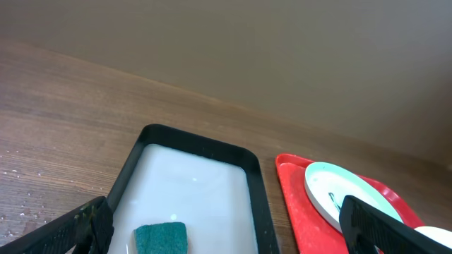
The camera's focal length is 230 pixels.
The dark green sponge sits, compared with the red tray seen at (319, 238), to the left in the photo.
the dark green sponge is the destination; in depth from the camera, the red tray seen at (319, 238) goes closer
